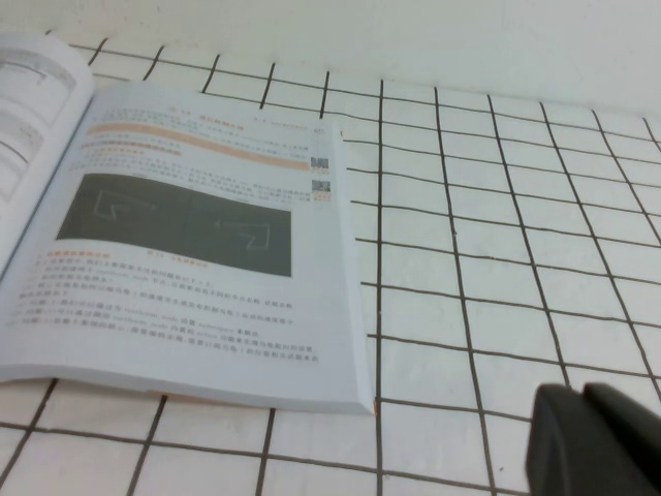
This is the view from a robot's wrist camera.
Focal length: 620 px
- How far is pixel column 39, row 91 from where the picture was taken (centimetres)? Reply in plain English.
- The depth at pixel column 39, row 91 is 38.5 cm.
- Please determine how far apart pixel column 166, row 110 and pixel column 289, row 329 are. (Unit: centimetres) Reply in plain English.
- Going straight from pixel column 166, row 110 to pixel column 289, row 329 covers 22.4 cm.
- Tell me the distance between the camera and pixel column 119, row 329. (Unit: centimetres) Reply in plain English.
- From the viewpoint of this photo, pixel column 119, row 329 is 28.5 cm away.
- In terms of distance from the camera, by what margin does pixel column 533, row 182 exceed pixel column 530, row 338 (centimetres)? Reply in plain English.
- Pixel column 533, row 182 sits deeper in the scene than pixel column 530, row 338, by 12.7 cm.
